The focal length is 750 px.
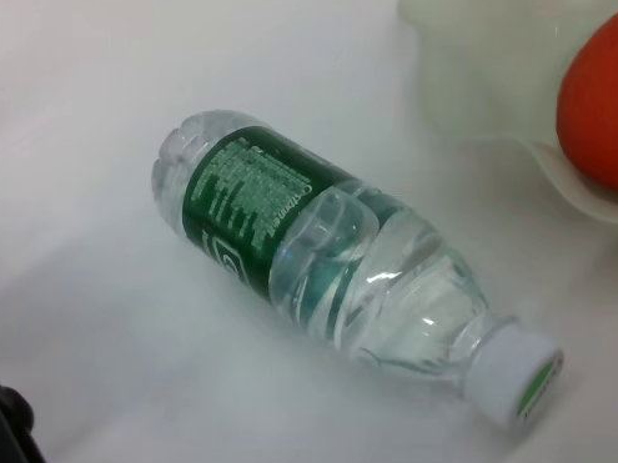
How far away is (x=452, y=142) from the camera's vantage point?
0.344 metres

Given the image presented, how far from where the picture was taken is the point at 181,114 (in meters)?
0.408

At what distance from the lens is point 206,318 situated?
0.326 metres

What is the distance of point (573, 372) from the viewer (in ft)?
0.876

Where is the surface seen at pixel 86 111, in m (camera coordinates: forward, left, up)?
(0.431, 0.125, 0.067)

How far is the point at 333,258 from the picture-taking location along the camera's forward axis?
10.18 inches

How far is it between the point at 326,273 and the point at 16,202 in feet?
0.713

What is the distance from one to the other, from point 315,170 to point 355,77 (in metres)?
0.119

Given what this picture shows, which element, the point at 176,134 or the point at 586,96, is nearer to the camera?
the point at 586,96

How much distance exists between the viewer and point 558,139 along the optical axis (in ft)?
0.963

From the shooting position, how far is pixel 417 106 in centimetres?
36.2

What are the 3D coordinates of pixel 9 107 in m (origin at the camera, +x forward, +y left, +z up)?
(0.453, 0.176, 0.072)

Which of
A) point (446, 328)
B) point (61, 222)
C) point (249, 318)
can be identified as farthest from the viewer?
point (61, 222)

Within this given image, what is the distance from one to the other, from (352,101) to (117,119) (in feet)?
0.437

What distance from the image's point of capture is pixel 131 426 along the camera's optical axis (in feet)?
1.003

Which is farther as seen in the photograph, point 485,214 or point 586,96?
point 485,214

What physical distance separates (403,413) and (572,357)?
0.209ft

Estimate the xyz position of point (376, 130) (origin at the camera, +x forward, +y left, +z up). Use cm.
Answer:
(36.2, -3.2, 4.8)

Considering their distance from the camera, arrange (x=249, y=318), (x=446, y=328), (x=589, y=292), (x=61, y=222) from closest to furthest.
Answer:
(x=446, y=328) < (x=589, y=292) < (x=249, y=318) < (x=61, y=222)

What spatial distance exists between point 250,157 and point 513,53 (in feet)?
0.456

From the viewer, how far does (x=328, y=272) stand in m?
0.259

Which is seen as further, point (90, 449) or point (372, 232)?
point (90, 449)

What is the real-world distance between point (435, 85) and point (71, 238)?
19.1cm
